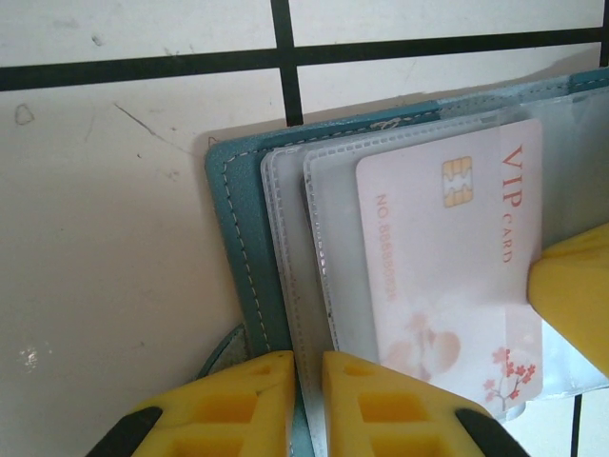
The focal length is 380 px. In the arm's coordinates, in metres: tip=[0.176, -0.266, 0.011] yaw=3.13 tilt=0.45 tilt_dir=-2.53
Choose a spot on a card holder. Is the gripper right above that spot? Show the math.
Card holder: at (232, 238)
Spot straight below the gripper: (308, 367)
Error right in the picture: about -0.017 m
Error up in the picture: about 0.035 m
Picture right, in the arm's axes = (cos(yaw), sin(yaw)) = (cos(3.13), sin(3.13)) = (-1.000, 0.012)
Picture up, in the arm's axes = (-sin(yaw), cos(yaw)) = (-0.012, -1.000)
Move = error right * picture right + error up * picture up = -0.017 * (-1.000, 0.012) + 0.035 * (-0.012, -1.000) = (0.017, -0.035) m
New position = tip + move = (0.176, -0.266) + (0.017, -0.035) = (0.193, -0.301) m
Length of the move = sqrt(0.017^2 + (-0.035)^2) = 0.039 m
Lined up (within 0.02 m)? 0.039 >= 0.02, so no
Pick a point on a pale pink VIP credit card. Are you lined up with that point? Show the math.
Pale pink VIP credit card: at (443, 275)
Spot straight below the gripper: (308, 367)
Error right in the picture: about 0.035 m
Error up in the picture: about 0.022 m
Picture right, in the arm's axes = (cos(yaw), sin(yaw)) = (cos(3.13), sin(3.13)) = (-1.000, 0.012)
Picture up, in the arm's axes = (-sin(yaw), cos(yaw)) = (-0.012, -1.000)
Move = error right * picture right + error up * picture up = 0.035 * (-1.000, 0.012) + 0.022 * (-0.012, -1.000) = (-0.035, -0.022) m
New position = tip + move = (0.176, -0.266) + (-0.035, -0.022) = (0.141, -0.288) m
Length of the move = sqrt((-0.035)^2 + (-0.022)^2) = 0.041 m
Lined up (within 0.02 m)? 0.041 >= 0.02, so no
